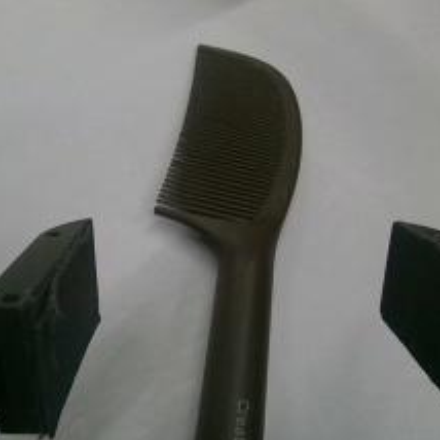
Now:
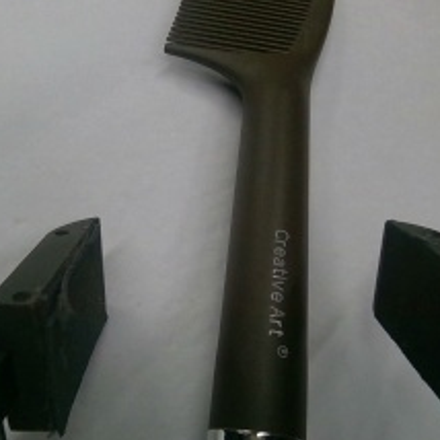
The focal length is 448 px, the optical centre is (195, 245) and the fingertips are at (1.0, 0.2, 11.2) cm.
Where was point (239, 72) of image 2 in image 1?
[216, 236]
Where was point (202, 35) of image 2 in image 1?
[187, 198]
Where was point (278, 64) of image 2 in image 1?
[248, 232]
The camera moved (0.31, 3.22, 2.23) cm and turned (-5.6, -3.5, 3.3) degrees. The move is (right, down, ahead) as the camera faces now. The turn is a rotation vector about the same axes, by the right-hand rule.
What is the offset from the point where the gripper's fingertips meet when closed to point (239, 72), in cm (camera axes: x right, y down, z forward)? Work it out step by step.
Match in image 1: (216, 236)
Lens distortion: small
With the camera's turn undone = (216, 236) rotated by (5.6, 3.5, -3.3) degrees = (242, 190)
Shift in y = 190 - 72 = 118 px
Pixels from centre = 190 - 245 = -55 px
Depth = (focal length · move down - pixels from centre · move ahead) / shift = (448 · 3.22 - (-55) · 2.23) / 118 = (1442.56 - (-122.65)) / 118 = 1565.21 / 118 = 13.3 cm
Right of the camera = (x - centre x) · depth / focal length = (239 - 195) · 13.3 / 448 = 1.3 cm
Down from the camera = (y - centre y) · depth / focal length = (72 - 245) · 13.3 / 448 = -5.1 cm
From the fingertips = (right, down, depth) - fingertips = (1.3, -5.1, 13.3) - (1.0, 0.2, 11.2) = (0.3, -5.3, 2.1) cm
Between the fingers? no
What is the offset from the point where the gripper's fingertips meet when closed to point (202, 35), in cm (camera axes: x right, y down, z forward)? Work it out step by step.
Match in image 1: (187, 198)
Lens distortion: small
With the camera's turn undone = (187, 198) rotated by (5.6, 3.5, -3.3) degrees = (210, 153)
Shift in y = 153 - 35 = 118 px
Pixels from centre = 153 - 245 = -92 px
Depth = (focal length · move down - pixels from centre · move ahead) / shift = (448 · 3.22 - (-92) · 2.23) / 118 = (1442.56 - (-205.16)) / 118 = 1647.72 / 118 = 14.0 cm
Right of the camera = (x - centre x) · depth / focal length = (202 - 195) · 14.0 / 448 = 0.2 cm
Down from the camera = (y - centre y) · depth / focal length = (35 - 245) · 14.0 / 448 = -6.6 cm
From the fingertips = (right, down, depth) - fingertips = (0.2, -6.6, 14.0) - (1.0, 0.2, 11.2) = (-0.8, -6.8, 2.8) cm
Between the fingers? no
